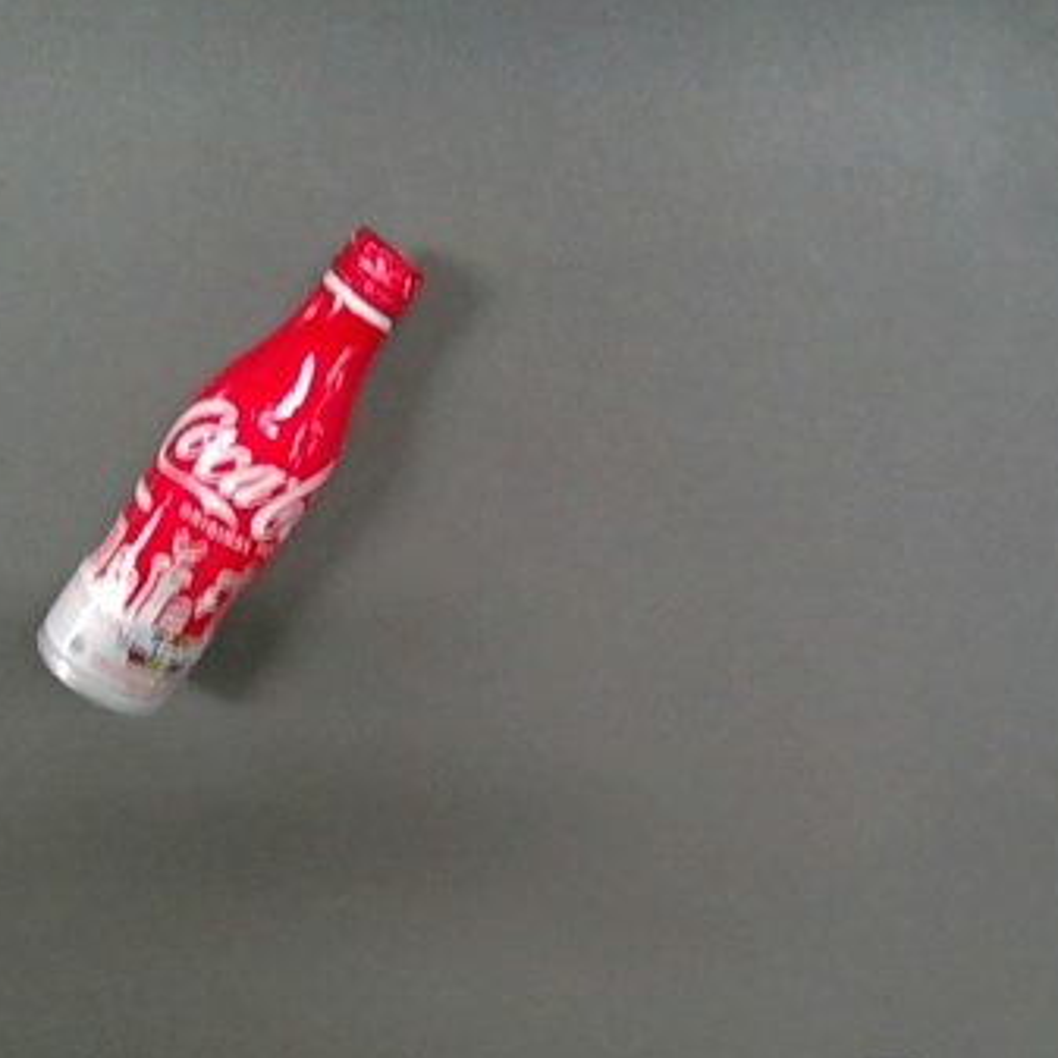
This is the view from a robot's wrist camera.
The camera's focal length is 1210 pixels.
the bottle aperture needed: 5 centimeters.
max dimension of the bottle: 19 centimeters.
